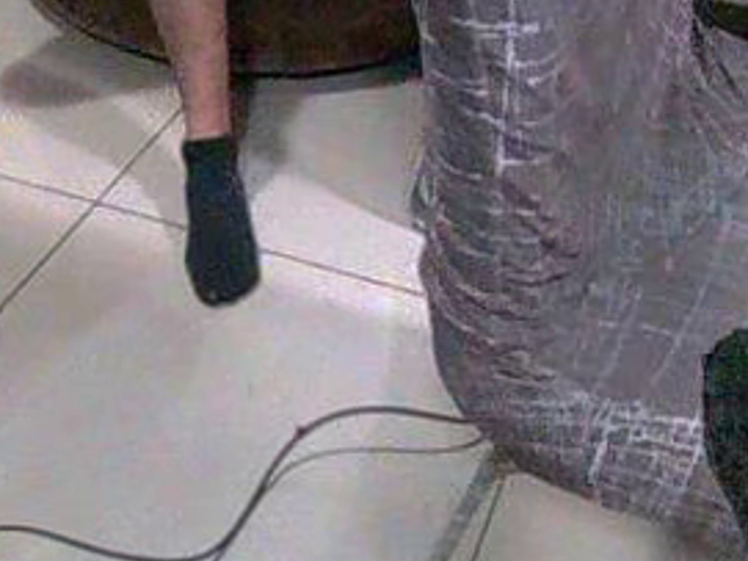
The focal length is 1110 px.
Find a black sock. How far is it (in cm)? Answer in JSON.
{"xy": [213, 214], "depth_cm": 123.3}
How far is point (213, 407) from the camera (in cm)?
110.6
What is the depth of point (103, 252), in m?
1.287
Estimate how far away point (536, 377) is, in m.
0.559
